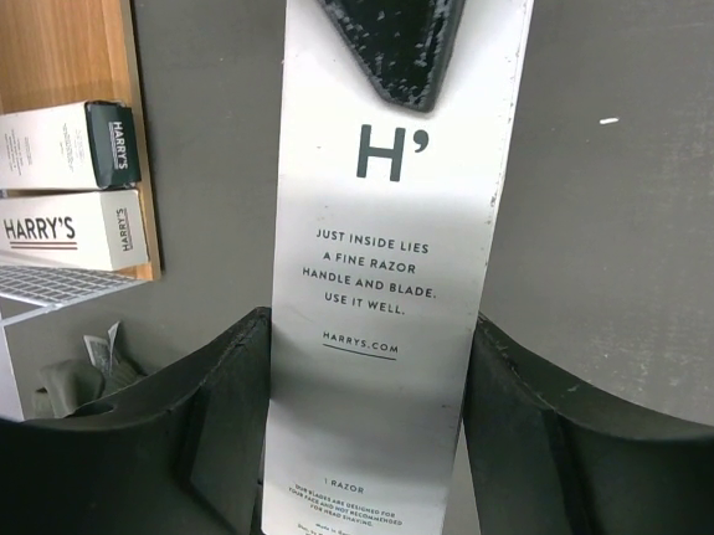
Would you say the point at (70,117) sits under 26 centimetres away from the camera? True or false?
false
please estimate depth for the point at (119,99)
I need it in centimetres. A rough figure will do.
Close to 35 centimetres.
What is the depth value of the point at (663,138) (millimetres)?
Roughly 216 millimetres.
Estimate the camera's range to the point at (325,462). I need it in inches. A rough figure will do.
5 inches.
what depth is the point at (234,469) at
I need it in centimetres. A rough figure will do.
Looks like 10 centimetres.
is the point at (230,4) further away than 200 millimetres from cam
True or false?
true
